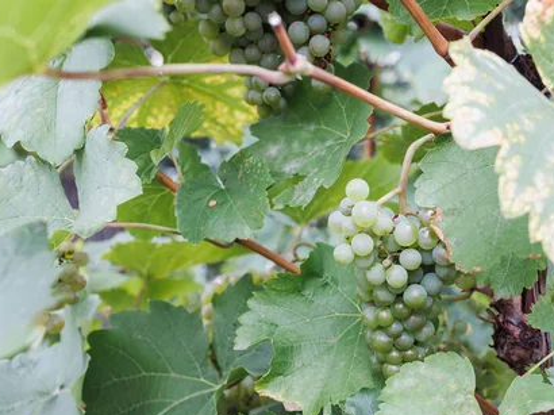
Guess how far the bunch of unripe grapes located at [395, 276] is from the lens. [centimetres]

Around 57.4 centimetres.

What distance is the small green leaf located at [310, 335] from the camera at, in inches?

About 25.0 inches.

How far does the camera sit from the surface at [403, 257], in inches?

It's about 22.8 inches away.

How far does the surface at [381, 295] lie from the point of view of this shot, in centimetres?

The surface at [381, 295] sits about 58.8 centimetres away.

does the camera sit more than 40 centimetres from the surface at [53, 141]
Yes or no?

Yes.

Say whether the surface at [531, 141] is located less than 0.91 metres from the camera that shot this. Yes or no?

Yes.

